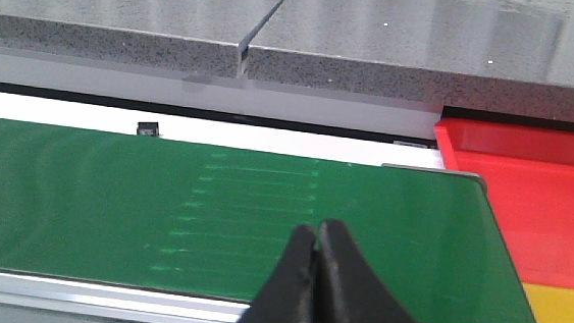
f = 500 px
With the green conveyor belt @ 93,205 held fixed, is a leftward move what the gripper needs to line up with it? Yes or no?
yes

If the gripper moves 0.3 metres forward, will its fingertips undershoot the green conveyor belt @ 93,205? Yes or no?
no

